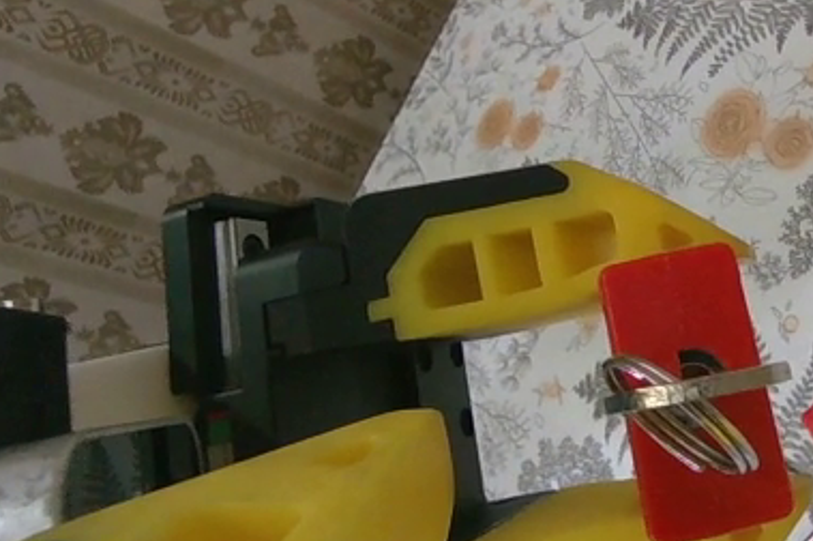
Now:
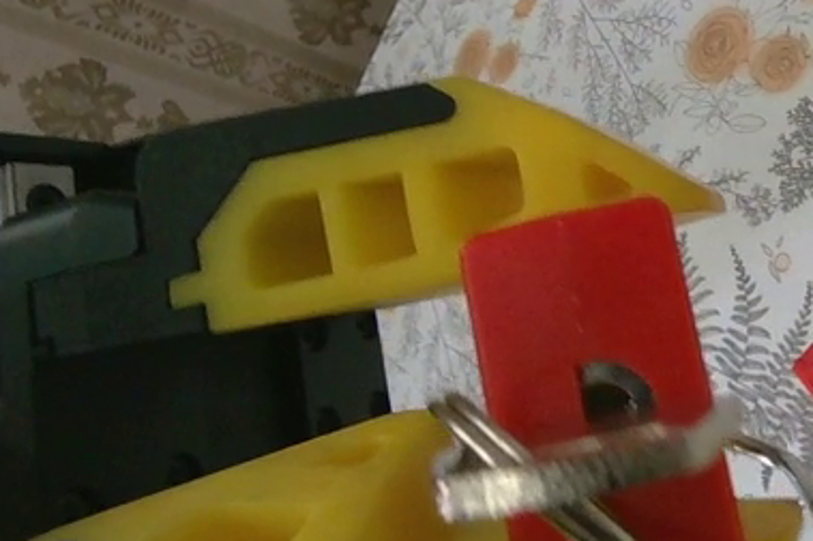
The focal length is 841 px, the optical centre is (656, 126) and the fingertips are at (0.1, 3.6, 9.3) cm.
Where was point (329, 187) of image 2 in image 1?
[479, 238]
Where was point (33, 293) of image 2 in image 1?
[267, 311]
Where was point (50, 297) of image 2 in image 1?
[281, 314]
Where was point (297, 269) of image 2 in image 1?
[457, 296]
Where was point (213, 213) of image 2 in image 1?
[398, 255]
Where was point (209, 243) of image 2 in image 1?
[395, 277]
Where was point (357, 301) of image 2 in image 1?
[497, 320]
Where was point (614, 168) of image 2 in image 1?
[682, 227]
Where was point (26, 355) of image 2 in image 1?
[263, 355]
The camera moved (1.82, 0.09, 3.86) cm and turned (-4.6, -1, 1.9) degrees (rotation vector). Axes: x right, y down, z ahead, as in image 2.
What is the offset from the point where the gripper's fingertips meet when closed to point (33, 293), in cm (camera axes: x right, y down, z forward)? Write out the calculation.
In image 1: (267, 311)
Lens distortion: small
With the camera's turn undone = (267, 311) rotated by (4.6, 1, -1.9) degrees = (295, 252)
Disparity in x = 295 - 33 = 262 px
Pixels from centre = 295 - 656 = -361 px
Depth = (focal length * move right - pixels from centre * move ahead) / disparity = (841 * 1.82 - (-361) * 3.86) / 262 = (1530.62 - (-1393.46)) / 262 = 2924.08 / 262 = 11.2 cm
Right of the camera ≈ -8.5 cm
Down from the camera ≈ 2.2 cm
From the fingertips = (right, down, depth) - fingertips = (-8.5, 2.2, 11.2) - (0.1, 3.6, 9.3) = (-8.6, -1.4, 1.9) cm
Is that point where the fingertips would close? no
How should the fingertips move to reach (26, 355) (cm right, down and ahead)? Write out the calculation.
In image 1: (263, 355)
Lens distortion: small
With the camera's turn undone = (263, 355) rotated by (4.6, 1, -1.9) degrees = (294, 295)
Disparity in x = 294 - 26 = 268 px
Pixels from centre = 294 - 656 = -362 px
Depth = (focal length * move right - pixels from centre * move ahead) / disparity = (841 * 1.82 - (-362) * 3.86) / 268 = (1530.62 - (-1397.32)) / 268 = 2927.94 / 268 = 10.9 cm
Right of the camera = (x - centre x) * depth / focal length = (26 - 656) * 10.9 / 841 = -8.2 cm
Down from the camera = (y - centre y) * depth / focal length = (355 - 126) * 10.9 / 841 = 3.0 cm
From the fingertips = (right, down, depth) - fingertips = (-8.2, 3.0, 10.9) - (0.1, 3.6, 9.3) = (-8.3, -0.6, 1.6) cm
Is that point where the fingertips would close? no
